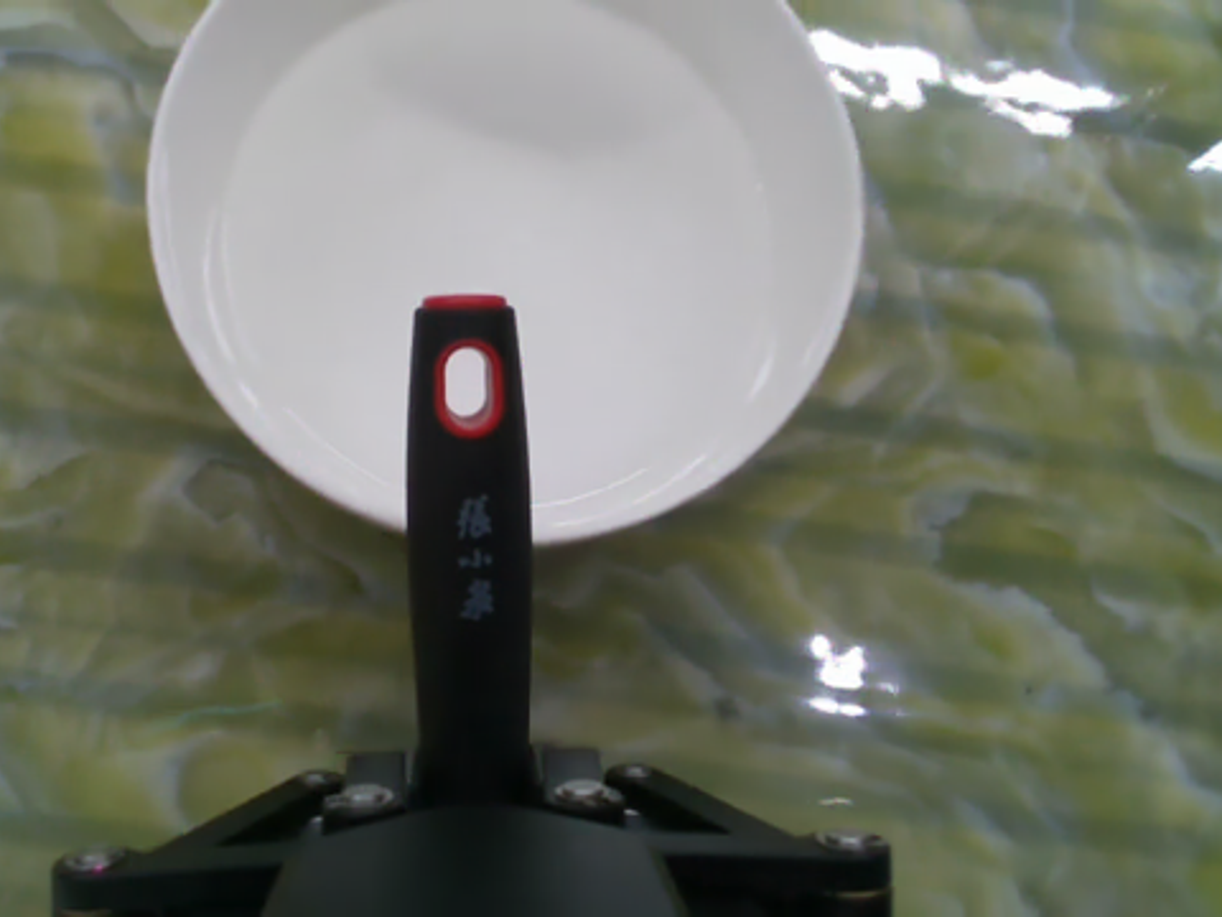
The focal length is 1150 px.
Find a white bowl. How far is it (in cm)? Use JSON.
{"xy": [576, 156], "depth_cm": 36.1}
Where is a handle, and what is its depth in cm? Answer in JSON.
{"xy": [469, 449], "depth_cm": 14.3}
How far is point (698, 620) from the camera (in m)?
0.365
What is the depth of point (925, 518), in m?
0.376
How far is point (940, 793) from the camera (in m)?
0.362
